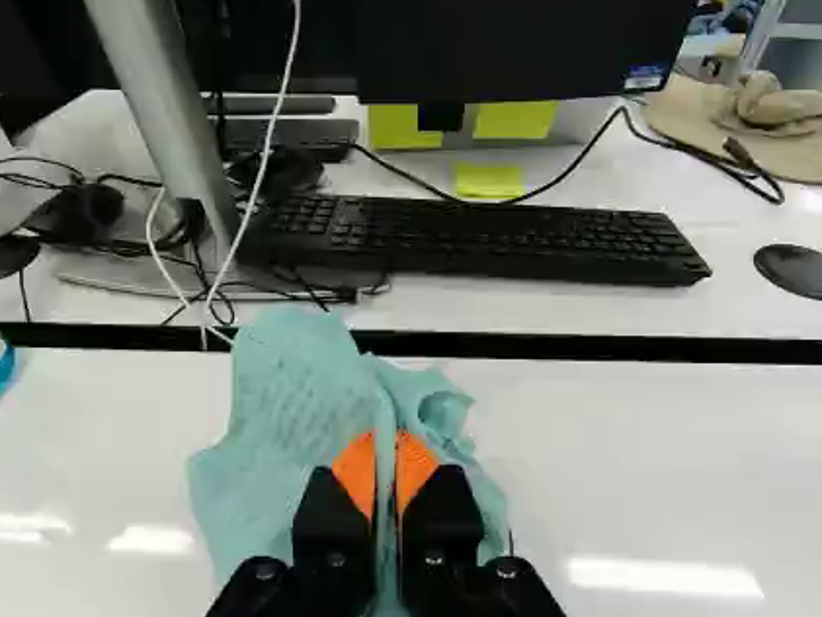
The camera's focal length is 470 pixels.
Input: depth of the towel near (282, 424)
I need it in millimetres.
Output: Its depth is about 190 millimetres.
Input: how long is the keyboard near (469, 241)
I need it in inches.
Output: I'd put the keyboard near (469, 241) at 16.8 inches.
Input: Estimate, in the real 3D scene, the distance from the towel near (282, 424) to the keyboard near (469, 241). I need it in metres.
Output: About 0.322 metres, straight-line.
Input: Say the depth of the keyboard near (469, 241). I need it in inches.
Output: The camera is 17.6 inches from the keyboard near (469, 241).
